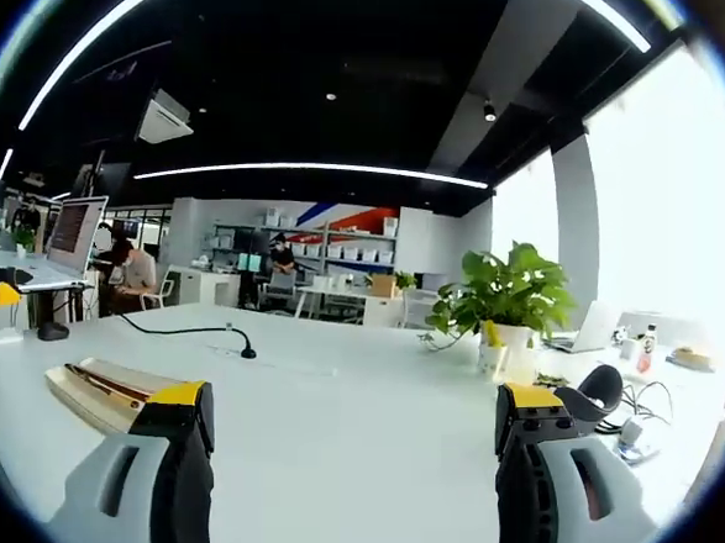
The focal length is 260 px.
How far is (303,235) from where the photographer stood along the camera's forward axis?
5.238 m

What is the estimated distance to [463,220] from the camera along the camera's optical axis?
16.865ft

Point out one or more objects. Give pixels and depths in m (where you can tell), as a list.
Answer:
- case (106, 391)
- cable (248, 353)
- plant (504, 301): 0.615 m
- table (360, 406): 0.398 m

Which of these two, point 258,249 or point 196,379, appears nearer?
point 196,379

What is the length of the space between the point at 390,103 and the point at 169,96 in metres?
2.590

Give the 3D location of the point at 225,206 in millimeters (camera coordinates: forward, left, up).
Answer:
(5139, 3066, 1454)

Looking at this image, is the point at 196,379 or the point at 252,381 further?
the point at 252,381

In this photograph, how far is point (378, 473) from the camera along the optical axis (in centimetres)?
22.9

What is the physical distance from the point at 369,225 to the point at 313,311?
219.8 cm

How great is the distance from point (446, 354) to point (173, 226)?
20.272ft

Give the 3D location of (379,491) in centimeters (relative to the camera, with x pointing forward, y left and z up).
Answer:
(19.6, -1.9, -22.7)

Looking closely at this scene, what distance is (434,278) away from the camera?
3285 mm

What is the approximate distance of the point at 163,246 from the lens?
15.230 ft

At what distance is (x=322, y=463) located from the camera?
0.238m

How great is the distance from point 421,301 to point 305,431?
8.627 feet

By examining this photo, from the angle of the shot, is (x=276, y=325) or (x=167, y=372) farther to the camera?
(x=276, y=325)

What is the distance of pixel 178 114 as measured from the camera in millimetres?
2080

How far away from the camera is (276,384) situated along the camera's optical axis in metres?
0.439
